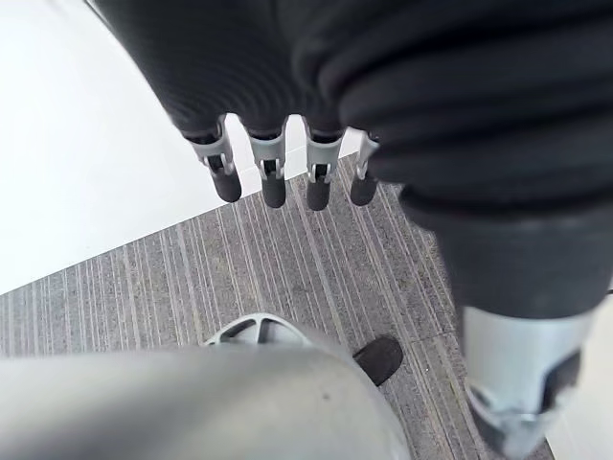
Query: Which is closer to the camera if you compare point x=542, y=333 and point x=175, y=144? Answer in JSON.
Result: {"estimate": "point x=542, y=333"}
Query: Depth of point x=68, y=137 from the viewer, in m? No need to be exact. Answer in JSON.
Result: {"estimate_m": 0.40}
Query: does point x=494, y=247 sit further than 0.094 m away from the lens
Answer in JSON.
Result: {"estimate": false}
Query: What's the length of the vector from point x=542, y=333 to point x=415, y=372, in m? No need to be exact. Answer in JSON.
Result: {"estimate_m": 0.56}
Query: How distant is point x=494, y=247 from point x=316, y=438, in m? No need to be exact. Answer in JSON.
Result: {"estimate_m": 0.12}
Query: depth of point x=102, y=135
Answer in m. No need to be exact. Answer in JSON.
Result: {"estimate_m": 0.42}
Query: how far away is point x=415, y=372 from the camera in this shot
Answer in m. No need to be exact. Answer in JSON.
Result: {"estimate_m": 0.55}
